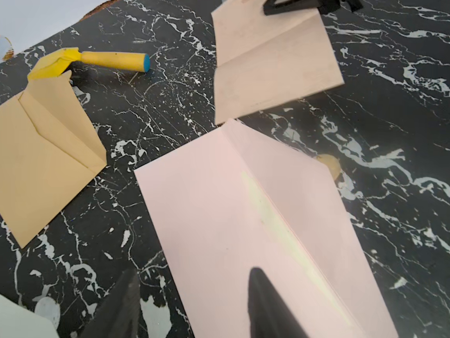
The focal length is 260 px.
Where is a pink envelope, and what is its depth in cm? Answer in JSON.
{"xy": [233, 214], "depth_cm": 24.7}
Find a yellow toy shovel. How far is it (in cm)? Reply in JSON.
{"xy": [112, 59], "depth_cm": 37.5}
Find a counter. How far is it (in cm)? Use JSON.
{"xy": [436, 150], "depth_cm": 25.8}
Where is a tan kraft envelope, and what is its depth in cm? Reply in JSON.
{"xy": [31, 166], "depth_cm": 31.2}
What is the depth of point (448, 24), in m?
0.36
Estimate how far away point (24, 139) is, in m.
0.34
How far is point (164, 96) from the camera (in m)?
0.35
